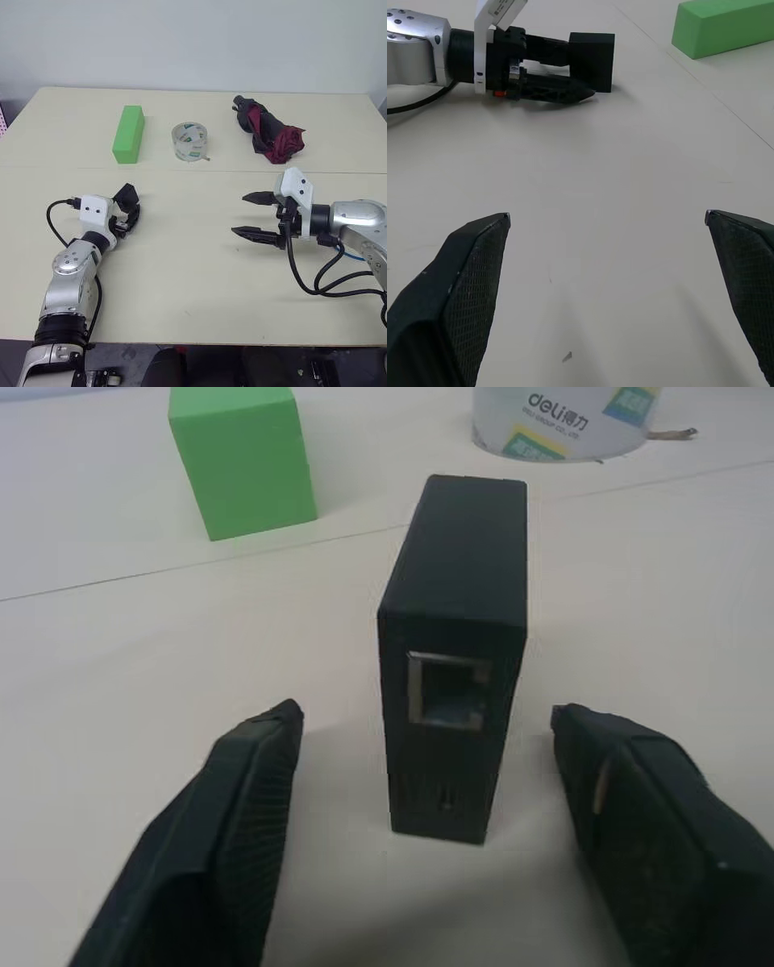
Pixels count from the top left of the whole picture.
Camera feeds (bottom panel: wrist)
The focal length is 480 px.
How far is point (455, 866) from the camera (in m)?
0.09
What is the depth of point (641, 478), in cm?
22.0
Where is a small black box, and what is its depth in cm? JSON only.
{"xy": [454, 641], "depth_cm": 6.7}
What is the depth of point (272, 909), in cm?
8.4
